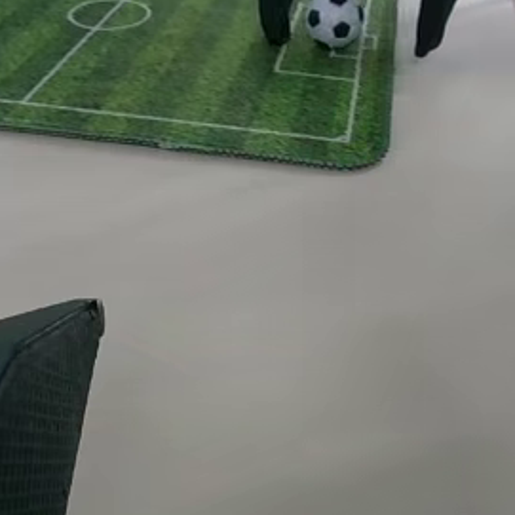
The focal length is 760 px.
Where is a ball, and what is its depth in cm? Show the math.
Pixel: (333, 10)
Endpoints: (306, 19), (363, 19)
Apparent size = 363 - 306 = 57 px
Real size ≈ 2.2 cm
Distance = focal length × real size / apparent size = 760 × 2.2 / 57 = 29.3 cm
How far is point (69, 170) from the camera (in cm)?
21.3
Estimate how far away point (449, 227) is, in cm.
20.3
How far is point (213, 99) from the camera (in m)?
0.248
